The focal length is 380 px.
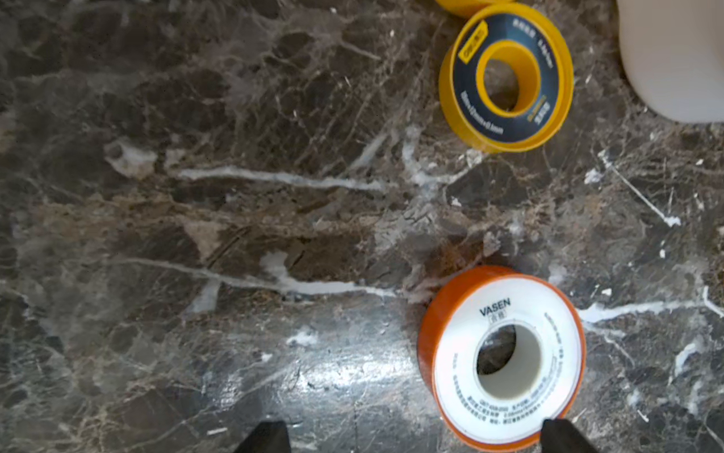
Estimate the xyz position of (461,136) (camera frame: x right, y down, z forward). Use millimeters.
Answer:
(44, -37, 164)

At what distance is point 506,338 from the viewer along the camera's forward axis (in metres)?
0.180

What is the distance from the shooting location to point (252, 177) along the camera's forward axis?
0.161 m

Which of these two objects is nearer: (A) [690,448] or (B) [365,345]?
(B) [365,345]

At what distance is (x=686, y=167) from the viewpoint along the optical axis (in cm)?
18.4

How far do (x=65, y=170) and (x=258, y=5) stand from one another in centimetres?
9.1

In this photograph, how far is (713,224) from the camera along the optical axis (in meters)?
0.189

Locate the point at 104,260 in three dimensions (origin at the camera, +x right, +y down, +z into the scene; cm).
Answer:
(-9.5, 1.2, 15.8)

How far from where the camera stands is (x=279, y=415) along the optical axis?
6.75 inches

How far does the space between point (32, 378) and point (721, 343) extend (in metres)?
0.331

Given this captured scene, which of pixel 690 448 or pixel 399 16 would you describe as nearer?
pixel 399 16

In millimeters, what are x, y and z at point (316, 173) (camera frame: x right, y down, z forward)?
(-18, -21, 163)

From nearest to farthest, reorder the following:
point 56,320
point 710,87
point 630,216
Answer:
point 710,87, point 56,320, point 630,216

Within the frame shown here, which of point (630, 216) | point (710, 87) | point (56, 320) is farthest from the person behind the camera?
point (630, 216)

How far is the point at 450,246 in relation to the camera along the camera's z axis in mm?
173

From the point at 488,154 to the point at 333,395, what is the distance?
12.4 cm

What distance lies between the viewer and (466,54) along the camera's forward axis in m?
0.149

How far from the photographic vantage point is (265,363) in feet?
0.553

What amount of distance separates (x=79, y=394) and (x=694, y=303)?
29.5cm

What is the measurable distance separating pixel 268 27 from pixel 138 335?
0.124m

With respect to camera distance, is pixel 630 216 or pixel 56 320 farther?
pixel 630 216

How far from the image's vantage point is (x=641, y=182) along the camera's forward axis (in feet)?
0.595

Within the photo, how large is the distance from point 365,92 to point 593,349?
0.166m
